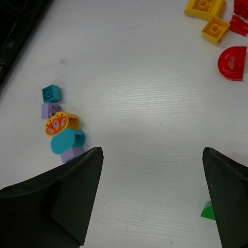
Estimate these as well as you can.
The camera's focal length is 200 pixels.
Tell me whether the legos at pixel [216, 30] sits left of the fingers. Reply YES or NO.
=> NO
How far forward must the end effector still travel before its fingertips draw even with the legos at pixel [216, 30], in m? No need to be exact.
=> 0.24 metres
